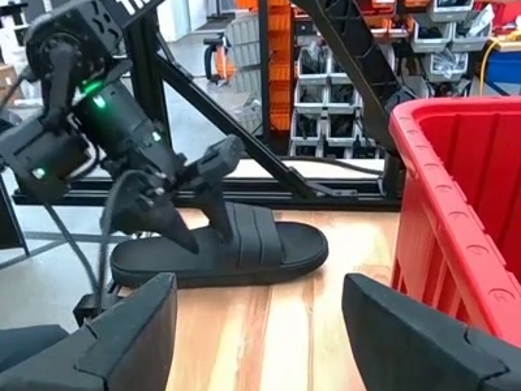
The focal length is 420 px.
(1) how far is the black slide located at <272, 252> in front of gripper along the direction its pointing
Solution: 34.1 cm more.
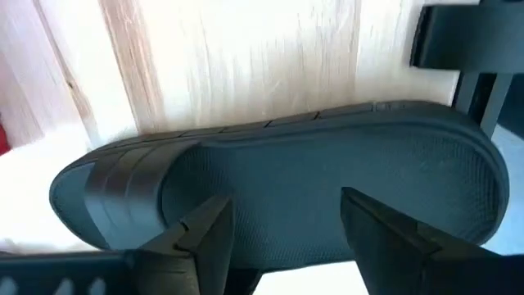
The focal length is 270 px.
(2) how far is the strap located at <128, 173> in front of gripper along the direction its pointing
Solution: 3.2 cm more.
